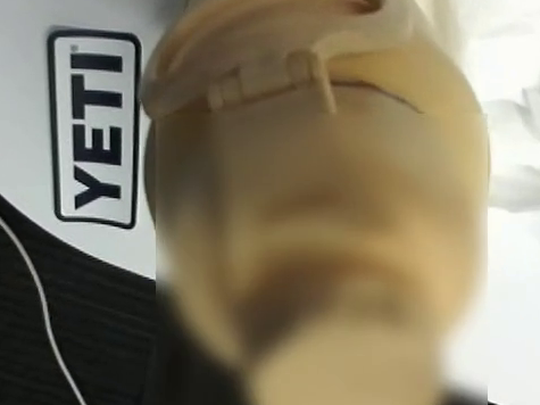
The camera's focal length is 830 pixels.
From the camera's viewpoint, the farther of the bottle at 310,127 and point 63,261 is point 63,261.
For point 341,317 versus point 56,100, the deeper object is point 56,100.
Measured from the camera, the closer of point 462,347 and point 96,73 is point 96,73.
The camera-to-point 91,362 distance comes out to 135.6 cm.
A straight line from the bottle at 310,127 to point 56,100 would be 25.9 cm long.
